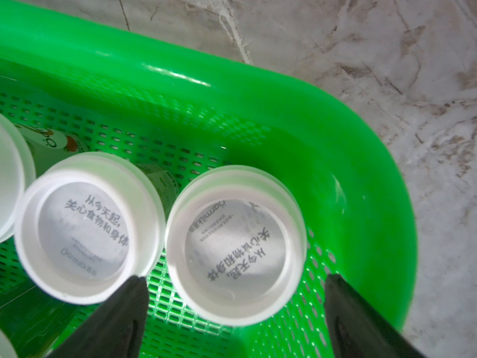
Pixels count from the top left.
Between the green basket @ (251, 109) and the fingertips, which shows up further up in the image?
The green basket @ (251, 109)
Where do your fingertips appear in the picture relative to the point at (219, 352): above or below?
Above
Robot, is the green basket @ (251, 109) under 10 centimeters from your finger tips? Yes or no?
Yes
